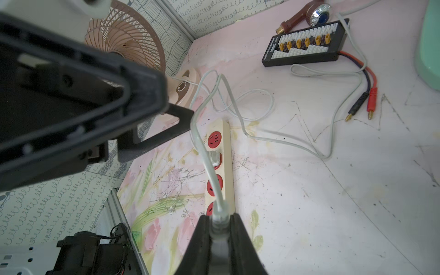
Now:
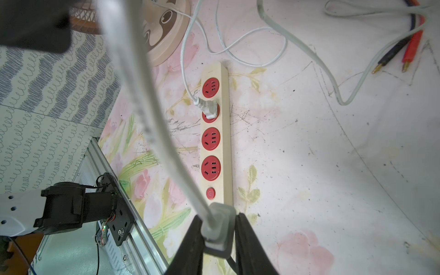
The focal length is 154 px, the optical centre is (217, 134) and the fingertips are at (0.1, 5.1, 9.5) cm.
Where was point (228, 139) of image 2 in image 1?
[231, 185]
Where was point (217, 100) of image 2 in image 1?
[220, 149]
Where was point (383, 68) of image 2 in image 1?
[354, 117]
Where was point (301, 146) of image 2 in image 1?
[296, 189]
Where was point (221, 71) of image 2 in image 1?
[223, 126]
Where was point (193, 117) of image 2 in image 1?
[201, 166]
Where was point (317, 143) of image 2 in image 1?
[310, 186]
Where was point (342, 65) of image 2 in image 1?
[320, 115]
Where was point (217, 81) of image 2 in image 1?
[219, 134]
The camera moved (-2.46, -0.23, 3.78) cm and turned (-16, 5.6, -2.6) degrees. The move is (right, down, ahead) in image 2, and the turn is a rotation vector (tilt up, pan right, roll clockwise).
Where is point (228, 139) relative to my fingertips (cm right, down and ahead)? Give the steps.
Match in image 1: (231, 185)
Lens distortion: small
Corrected for the turn = (231, 185) rotated by (16, -5.6, 2.6) degrees = (214, 140)
Parallax in x = 214 - 228 = -14 px
Pixels from centre = 214 - 217 = -3 px
Depth = (focal length * move right - pixels from centre * move ahead) / parallax = (154 * (-2.46) - (-3) * 3.78) / (-14) = (-378.84 - (-11.34)) / (-14) = -367.5 / (-14) = 26.2 cm
Right of the camera = (x - centre x) * depth / focal length = (228 - 217) * 26.2 / 154 = 1.9 cm
Down from the camera = (y - centre y) * depth / focal length = (139 - 134) * 26.2 / 154 = 0.9 cm
Offset = (right, down, depth) - fingertips = (1.9, 0.9, 26.2) - (0.1, 5.1, 9.5) = (1.8, -4.2, 16.7) cm
If I closed now, would that point be between the fingertips? no
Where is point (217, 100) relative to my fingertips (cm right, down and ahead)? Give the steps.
Match in image 1: (220, 149)
Lens distortion: small
Corrected for the turn = (220, 149) rotated by (16, -5.6, 2.6) degrees = (205, 105)
Parallax in x = 205 - 217 = -12 px
Pixels from centre = 205 - 217 = -12 px
Depth = (focal length * move right - pixels from centre * move ahead) / parallax = (154 * (-2.46) - (-12) * 3.78) / (-12) = (-378.84 - (-45.36)) / (-12) = -333.48 / (-12) = 27.8 cm
Right of the camera ~ 0.0 cm
Down from the camera ~ -5.7 cm
Offset = (right, down, depth) - fingertips = (0.0, -5.7, 27.8) - (0.1, 5.1, 9.5) = (-0.1, -10.8, 18.3) cm
If I closed now, would that point be between the fingertips? no
